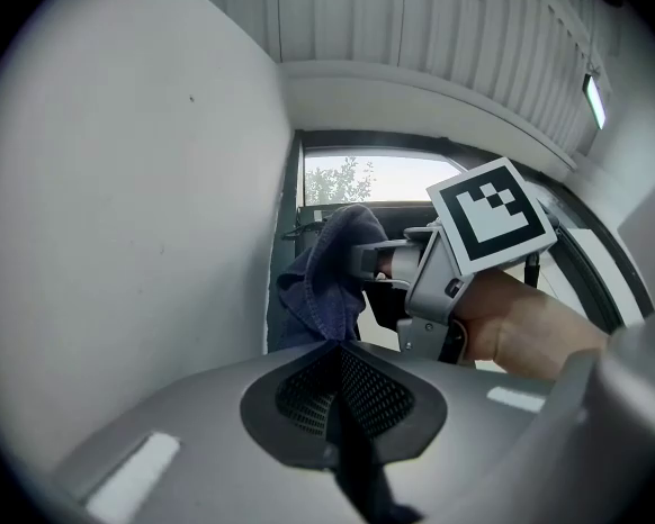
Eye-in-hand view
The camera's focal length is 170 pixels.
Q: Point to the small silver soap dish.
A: The camera can't see the small silver soap dish from here.
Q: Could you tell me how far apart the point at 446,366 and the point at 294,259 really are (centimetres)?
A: About 19.4 centimetres apart.
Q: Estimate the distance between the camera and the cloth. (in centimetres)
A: Approximately 15.3 centimetres.
